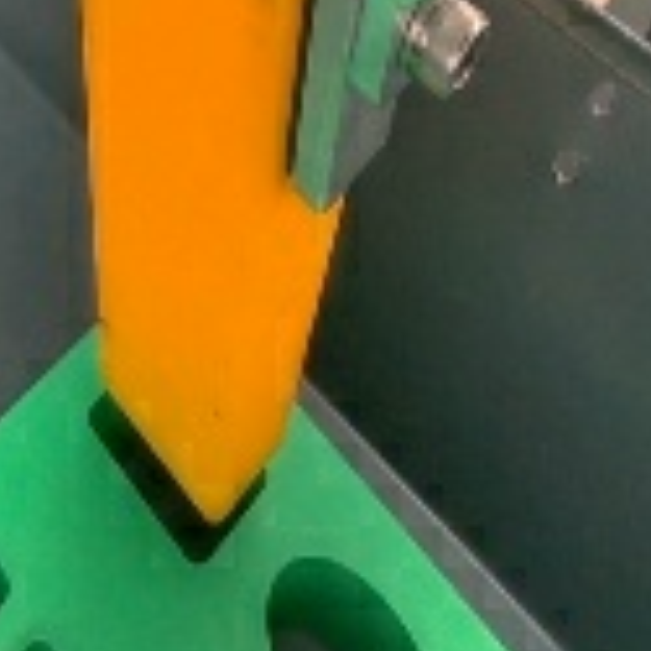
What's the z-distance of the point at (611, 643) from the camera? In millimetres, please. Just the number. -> 313
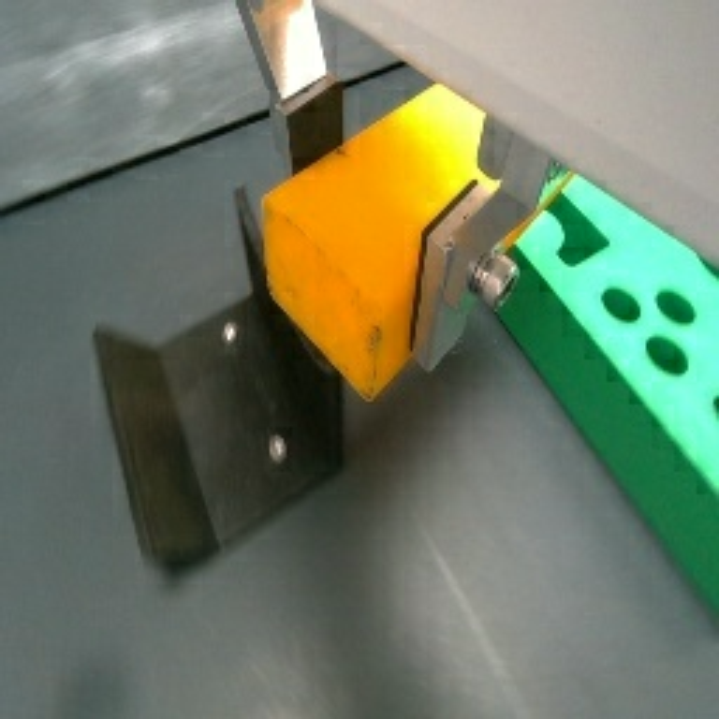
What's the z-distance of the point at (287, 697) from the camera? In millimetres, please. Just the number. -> 206
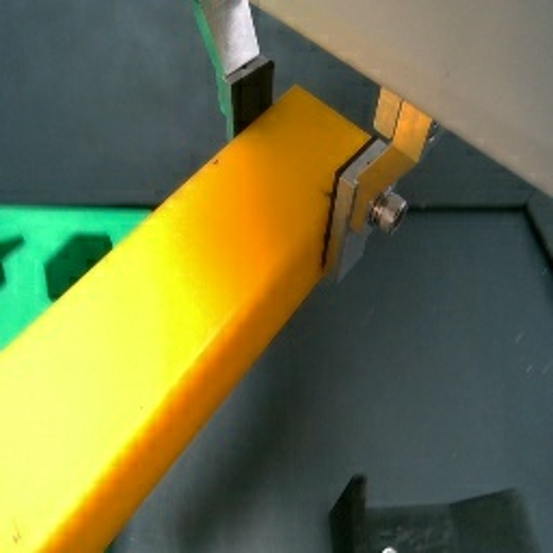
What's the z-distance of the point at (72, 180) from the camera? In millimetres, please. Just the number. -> 337
